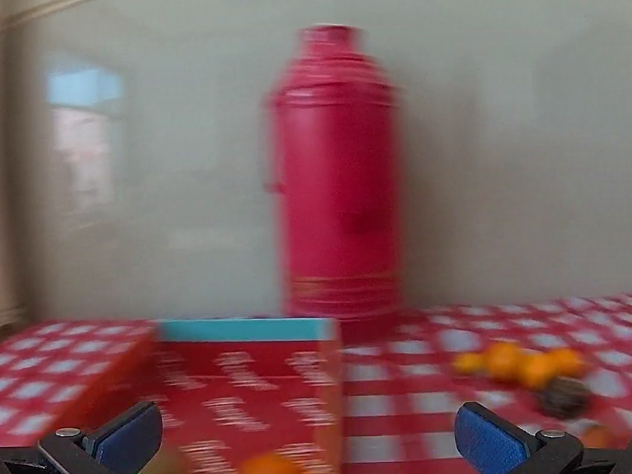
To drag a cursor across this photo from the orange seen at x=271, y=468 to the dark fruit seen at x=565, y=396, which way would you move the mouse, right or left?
Right.
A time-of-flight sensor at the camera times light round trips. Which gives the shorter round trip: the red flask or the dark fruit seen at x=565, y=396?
The dark fruit.
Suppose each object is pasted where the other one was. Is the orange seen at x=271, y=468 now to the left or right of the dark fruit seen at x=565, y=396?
Right.
